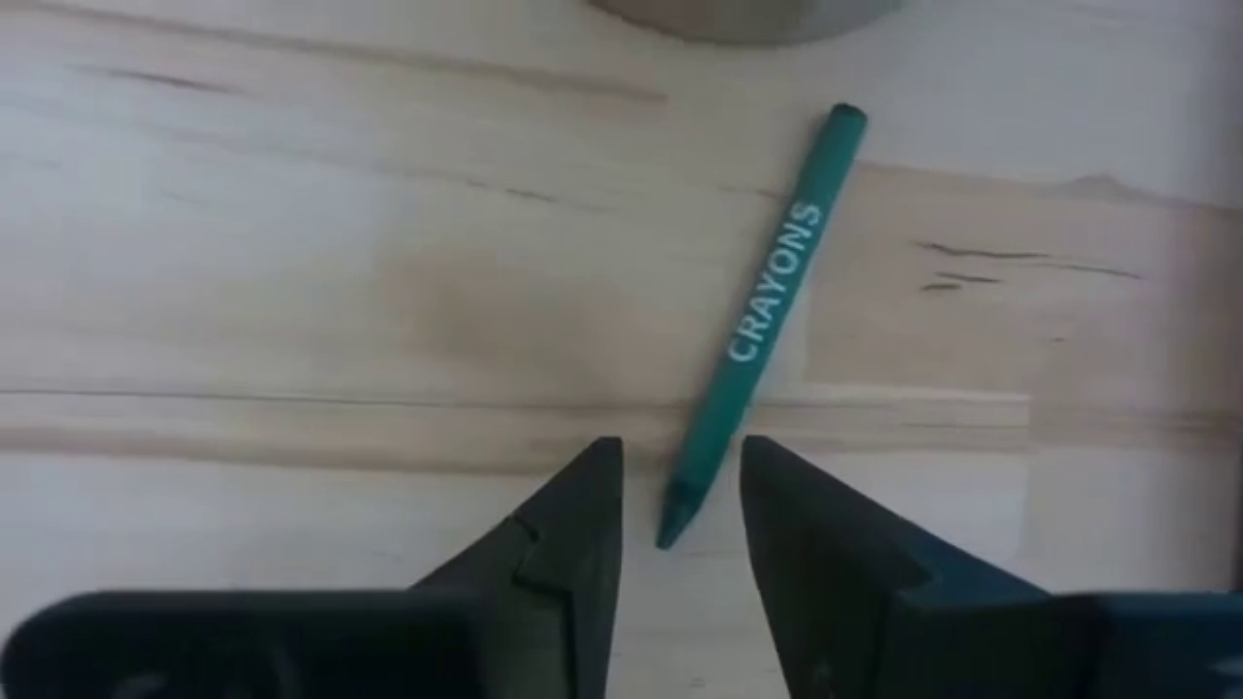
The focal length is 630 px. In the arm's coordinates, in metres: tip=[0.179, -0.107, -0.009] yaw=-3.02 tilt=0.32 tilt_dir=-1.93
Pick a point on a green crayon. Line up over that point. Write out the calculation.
Green crayon: at (756, 332)
Spot straight below the gripper: (667, 444)
Offset right in the image ≈ 0.017 m
Offset up in the image ≈ 0.021 m
Image right, in the arm's axes = (cos(yaw), sin(yaw)) = (cos(-3.02), sin(-3.02)) = (-0.993, -0.121)
Image up, in the arm's axes = (-sin(yaw), cos(yaw)) = (0.121, -0.993)
Move = offset right · image right + offset up · image up = 0.017 · (-0.993, -0.121) + 0.021 · (0.121, -0.993) = (-0.014, -0.023) m
Goal = tip + move = (0.179, -0.107) + (-0.014, -0.023) = (0.165, -0.130) m
Distance to move = √((-0.014)² + (-0.023)²) = 0.027 m
Lined up before moving (within 0.02 m)? 0.027 ≥ 0.02, so no
